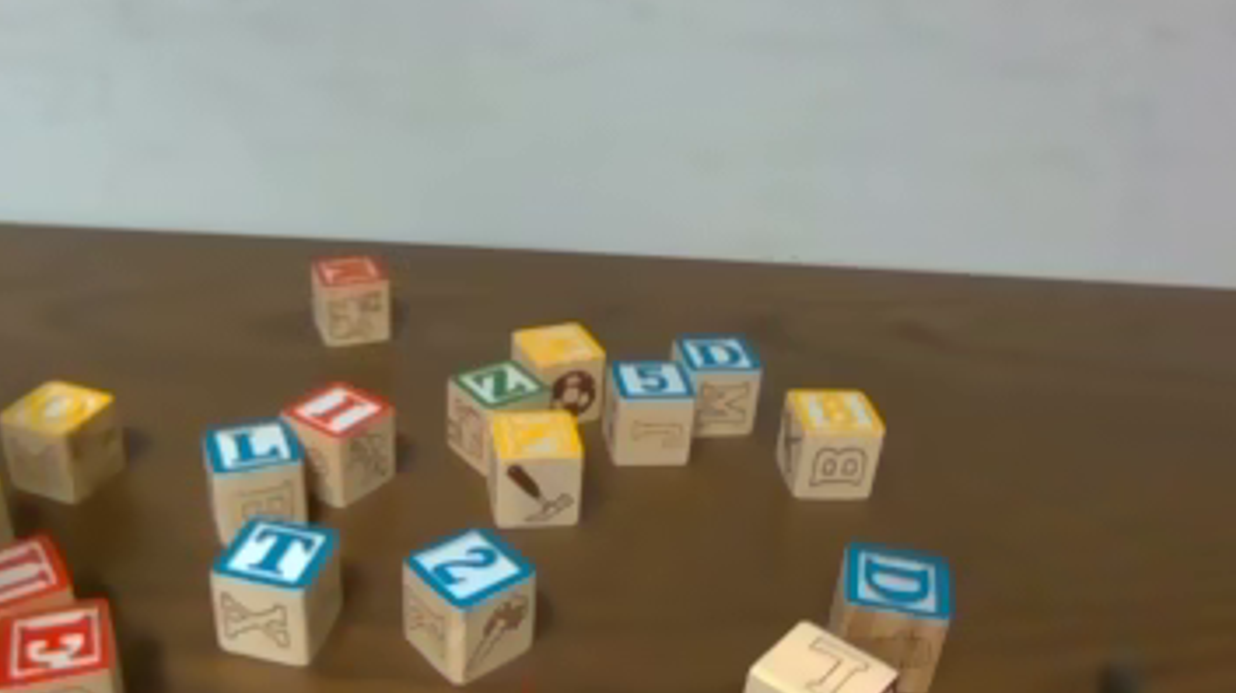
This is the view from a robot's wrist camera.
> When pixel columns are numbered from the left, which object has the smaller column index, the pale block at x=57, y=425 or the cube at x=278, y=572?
the pale block
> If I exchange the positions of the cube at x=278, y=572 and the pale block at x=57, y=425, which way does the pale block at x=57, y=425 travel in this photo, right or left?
right
